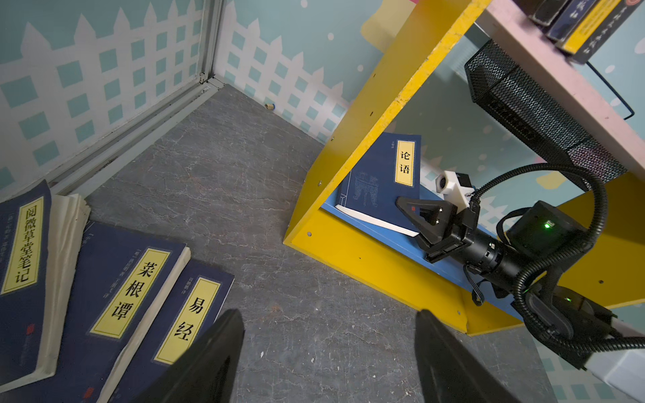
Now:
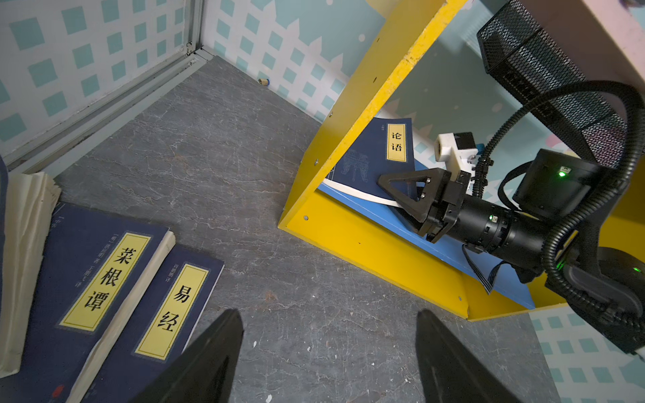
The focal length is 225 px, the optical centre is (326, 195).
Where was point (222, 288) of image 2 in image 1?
[232, 301]
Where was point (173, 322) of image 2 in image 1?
[188, 332]
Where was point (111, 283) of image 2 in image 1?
[135, 294]
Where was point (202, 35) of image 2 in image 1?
[214, 65]
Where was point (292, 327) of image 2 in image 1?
[297, 338]
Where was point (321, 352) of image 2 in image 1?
[324, 363]
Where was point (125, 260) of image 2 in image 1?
[147, 273]
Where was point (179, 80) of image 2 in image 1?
[194, 107]
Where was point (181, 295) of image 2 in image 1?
[196, 307]
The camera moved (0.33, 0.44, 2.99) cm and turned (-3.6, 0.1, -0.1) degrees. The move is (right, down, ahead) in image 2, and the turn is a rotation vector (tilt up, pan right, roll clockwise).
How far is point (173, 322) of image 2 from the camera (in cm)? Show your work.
Same point in image 1: (188, 332)
Lens distortion: small, but non-square pixels can throw off triangulation
Estimated depth ≈ 25.5 cm
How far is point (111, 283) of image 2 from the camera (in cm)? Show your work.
Same point in image 1: (135, 294)
Lens distortion: small
Without the rotation = (135, 294) rotated by (3.6, -0.1, 0.1) degrees = (139, 277)
Disparity in x = 139 - 111 = 28 px
Pixels from centre = 139 - 326 = -187 px
Depth = (focal length · move right - pixels from centre · move ahead) / disparity = (225 · 0.33 - (-187) · 2.99) / 28 = (74.25 - (-559.13)) / 28 = 633.38 / 28 = 22.6 cm
